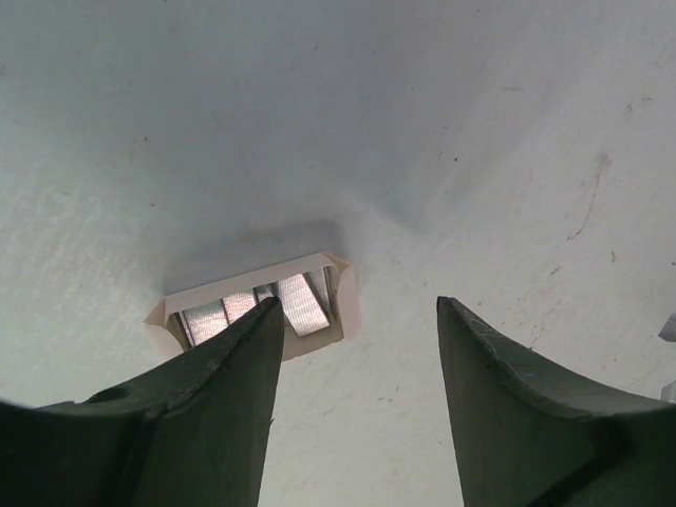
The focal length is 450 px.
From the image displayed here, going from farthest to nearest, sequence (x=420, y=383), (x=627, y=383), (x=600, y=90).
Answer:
(x=627, y=383) > (x=420, y=383) > (x=600, y=90)

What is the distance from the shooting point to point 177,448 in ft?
0.22

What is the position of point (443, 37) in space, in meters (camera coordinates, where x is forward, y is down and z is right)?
(0.139, -0.067, 0.033)

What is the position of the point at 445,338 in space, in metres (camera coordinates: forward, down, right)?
(0.131, 0.025, 0.031)

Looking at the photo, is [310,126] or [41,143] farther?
[310,126]

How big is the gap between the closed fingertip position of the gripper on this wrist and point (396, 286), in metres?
0.03

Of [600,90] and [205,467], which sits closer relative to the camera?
[205,467]

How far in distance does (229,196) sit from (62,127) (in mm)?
45

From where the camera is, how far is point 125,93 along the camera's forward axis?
118 millimetres

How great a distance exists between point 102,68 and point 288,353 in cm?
10.2

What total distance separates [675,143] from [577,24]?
88 mm

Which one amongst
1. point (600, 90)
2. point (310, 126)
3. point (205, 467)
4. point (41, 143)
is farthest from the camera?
point (600, 90)

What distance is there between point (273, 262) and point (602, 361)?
0.22m

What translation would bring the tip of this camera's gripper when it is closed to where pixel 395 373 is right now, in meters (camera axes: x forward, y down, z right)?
(0.052, 0.035, 0.019)

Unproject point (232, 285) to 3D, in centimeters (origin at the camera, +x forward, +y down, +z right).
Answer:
(14.8, 1.0, -3.4)

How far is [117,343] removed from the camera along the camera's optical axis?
0.490 ft

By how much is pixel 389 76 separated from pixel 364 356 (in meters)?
0.11

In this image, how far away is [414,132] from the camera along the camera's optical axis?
0.495ft

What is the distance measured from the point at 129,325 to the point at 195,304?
25mm

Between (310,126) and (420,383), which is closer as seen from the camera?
(310,126)

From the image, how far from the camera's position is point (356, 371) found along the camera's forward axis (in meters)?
0.19

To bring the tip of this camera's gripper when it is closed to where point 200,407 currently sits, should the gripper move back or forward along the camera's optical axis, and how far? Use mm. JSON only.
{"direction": "back", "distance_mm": 75}

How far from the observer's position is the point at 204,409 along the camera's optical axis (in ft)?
0.25

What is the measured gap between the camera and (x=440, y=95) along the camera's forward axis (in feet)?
0.49

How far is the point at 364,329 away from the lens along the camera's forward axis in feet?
0.60

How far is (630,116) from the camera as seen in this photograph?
0.18m

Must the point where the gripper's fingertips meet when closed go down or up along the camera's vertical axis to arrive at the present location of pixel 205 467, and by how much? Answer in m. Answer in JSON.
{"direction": "down", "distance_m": 0.018}
